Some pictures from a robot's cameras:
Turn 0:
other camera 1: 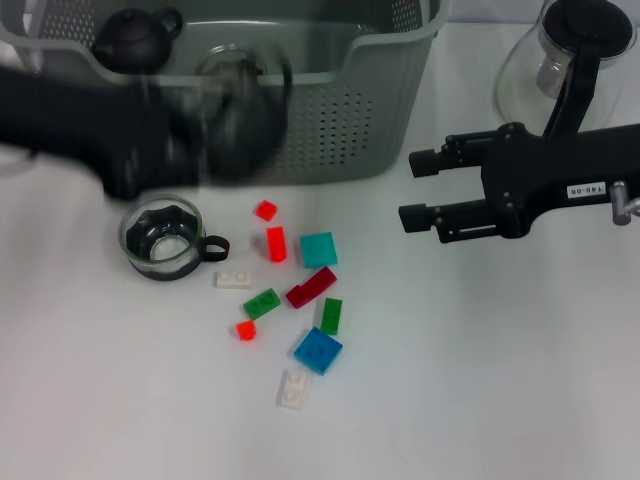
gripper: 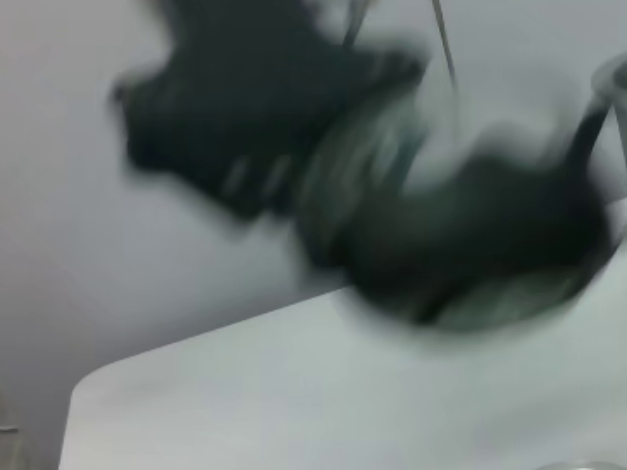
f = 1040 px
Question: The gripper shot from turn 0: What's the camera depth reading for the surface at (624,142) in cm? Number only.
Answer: 42.9

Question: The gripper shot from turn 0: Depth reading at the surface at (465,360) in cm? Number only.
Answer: 62.5

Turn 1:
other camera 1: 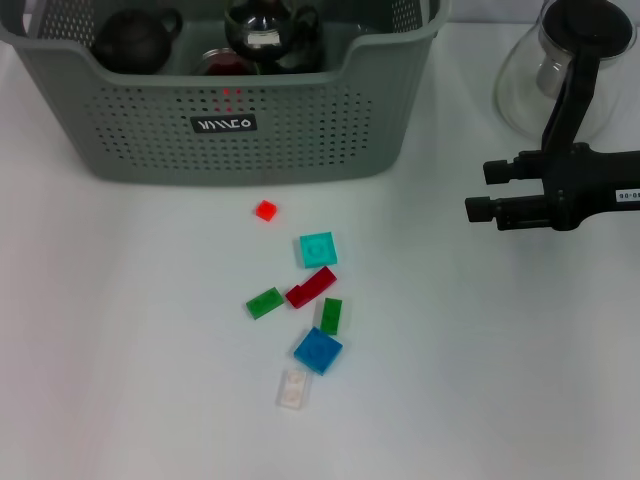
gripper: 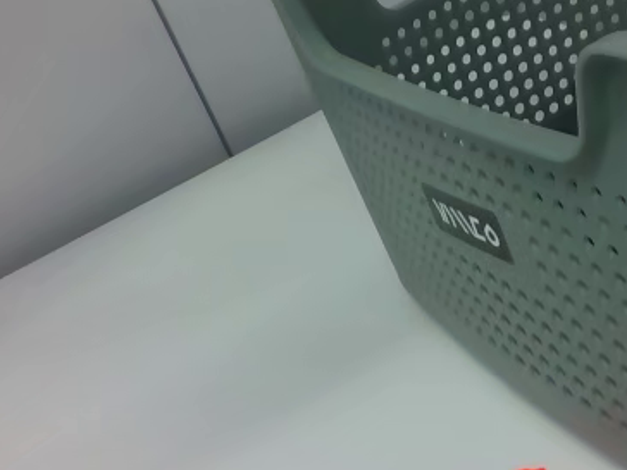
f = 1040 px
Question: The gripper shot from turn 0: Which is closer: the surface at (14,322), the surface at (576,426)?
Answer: surface at (576,426)

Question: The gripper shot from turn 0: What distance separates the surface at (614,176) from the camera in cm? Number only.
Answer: 79.6

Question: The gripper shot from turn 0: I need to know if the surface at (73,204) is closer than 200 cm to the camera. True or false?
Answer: true

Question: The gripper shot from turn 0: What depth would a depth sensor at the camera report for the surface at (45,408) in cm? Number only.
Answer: 82.2

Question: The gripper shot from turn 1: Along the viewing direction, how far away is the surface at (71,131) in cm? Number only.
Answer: 78.5

